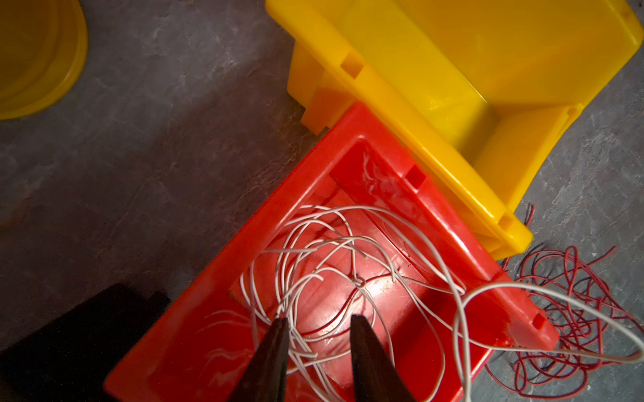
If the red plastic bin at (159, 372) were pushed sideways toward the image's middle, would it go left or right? right
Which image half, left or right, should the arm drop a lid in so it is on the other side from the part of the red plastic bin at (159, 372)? right
